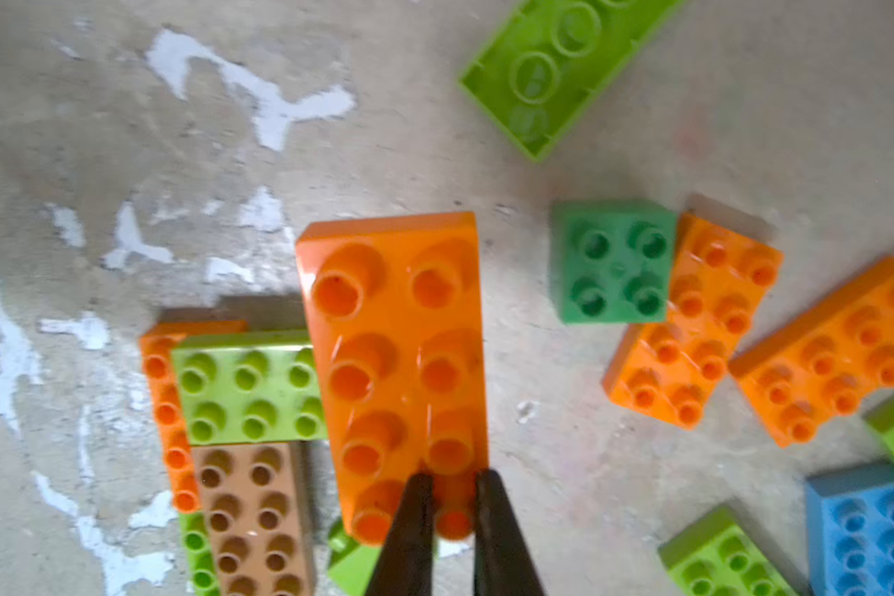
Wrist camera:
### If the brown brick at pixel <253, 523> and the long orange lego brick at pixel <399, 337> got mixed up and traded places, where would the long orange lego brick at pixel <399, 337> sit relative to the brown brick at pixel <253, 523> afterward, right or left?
left

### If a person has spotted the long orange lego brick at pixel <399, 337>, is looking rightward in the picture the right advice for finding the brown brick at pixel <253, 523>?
no

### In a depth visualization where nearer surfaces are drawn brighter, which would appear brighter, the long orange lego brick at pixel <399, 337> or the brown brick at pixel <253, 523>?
the long orange lego brick

